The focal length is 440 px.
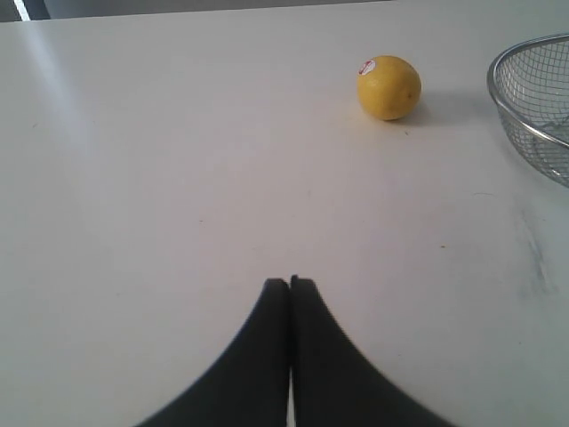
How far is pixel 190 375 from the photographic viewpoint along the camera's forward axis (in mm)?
231

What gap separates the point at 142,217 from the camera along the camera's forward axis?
32.3cm

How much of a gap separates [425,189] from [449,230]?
46 mm

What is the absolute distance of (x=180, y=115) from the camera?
43.3 cm

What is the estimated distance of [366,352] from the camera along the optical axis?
0.782ft

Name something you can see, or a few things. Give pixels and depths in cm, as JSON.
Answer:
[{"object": "red-and-white sticker", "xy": [366, 67], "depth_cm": 39.9}, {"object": "lemon", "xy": [388, 87], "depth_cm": 38.2}, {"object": "basket", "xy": [524, 99], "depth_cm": 39.9}]

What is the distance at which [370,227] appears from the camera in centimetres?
31.1

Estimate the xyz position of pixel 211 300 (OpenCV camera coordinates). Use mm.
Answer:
(-44, 65, 266)

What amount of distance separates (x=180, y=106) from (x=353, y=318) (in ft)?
0.951

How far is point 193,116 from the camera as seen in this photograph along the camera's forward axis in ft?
1.415

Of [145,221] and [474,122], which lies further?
[474,122]

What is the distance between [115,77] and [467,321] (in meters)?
0.431

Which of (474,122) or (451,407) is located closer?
(451,407)

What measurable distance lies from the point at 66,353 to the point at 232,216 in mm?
134

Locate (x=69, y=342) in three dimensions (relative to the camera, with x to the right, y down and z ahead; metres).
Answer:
(-0.119, 0.083, 0.246)

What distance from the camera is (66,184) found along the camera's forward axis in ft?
1.161

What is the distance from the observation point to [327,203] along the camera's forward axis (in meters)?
0.332

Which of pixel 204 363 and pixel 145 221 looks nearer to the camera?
pixel 204 363
